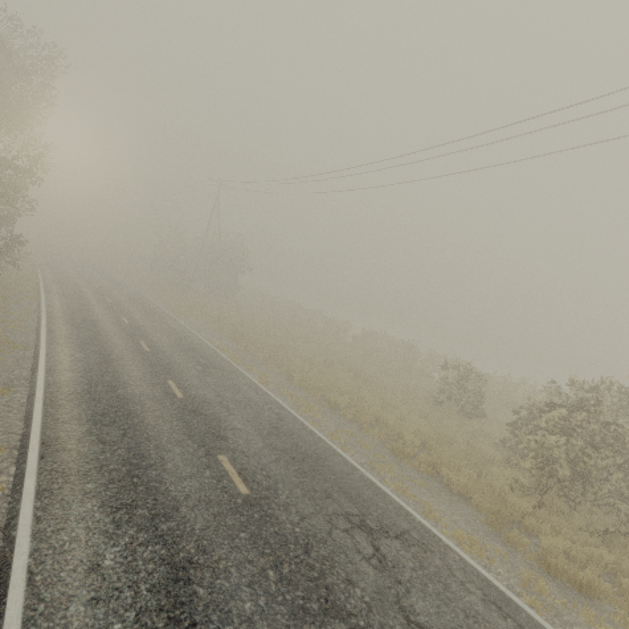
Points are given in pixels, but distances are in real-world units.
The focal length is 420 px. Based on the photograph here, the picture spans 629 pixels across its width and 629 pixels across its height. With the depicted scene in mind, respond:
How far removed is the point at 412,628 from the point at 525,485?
7.63 metres

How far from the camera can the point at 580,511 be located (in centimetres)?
1228

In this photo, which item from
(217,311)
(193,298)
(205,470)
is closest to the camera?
(205,470)

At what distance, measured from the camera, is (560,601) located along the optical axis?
796 centimetres

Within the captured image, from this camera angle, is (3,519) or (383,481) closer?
(3,519)

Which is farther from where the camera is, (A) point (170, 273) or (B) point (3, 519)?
(A) point (170, 273)

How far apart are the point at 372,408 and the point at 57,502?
11.3 m

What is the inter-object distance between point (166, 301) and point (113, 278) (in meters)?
8.46

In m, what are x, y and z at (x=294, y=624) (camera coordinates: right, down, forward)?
(-0.27, 3.92, 5.59)

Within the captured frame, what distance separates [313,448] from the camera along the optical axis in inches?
449

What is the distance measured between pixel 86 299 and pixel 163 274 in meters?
19.7

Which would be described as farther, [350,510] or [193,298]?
[193,298]

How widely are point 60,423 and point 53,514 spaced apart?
10.9 feet

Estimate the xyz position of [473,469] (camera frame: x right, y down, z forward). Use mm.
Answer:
(4718, 4620, 13323)

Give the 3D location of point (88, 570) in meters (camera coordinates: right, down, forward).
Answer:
(-3.00, 3.37, 5.59)

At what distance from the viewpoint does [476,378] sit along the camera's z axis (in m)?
19.2

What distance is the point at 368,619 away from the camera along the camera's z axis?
6032mm

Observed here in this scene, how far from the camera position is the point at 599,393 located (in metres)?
14.3

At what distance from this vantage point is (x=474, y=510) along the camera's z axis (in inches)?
424

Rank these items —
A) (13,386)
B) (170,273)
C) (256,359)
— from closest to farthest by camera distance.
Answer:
(13,386) < (256,359) < (170,273)

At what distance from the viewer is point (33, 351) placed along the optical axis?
1382cm

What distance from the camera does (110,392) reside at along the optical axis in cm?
1150
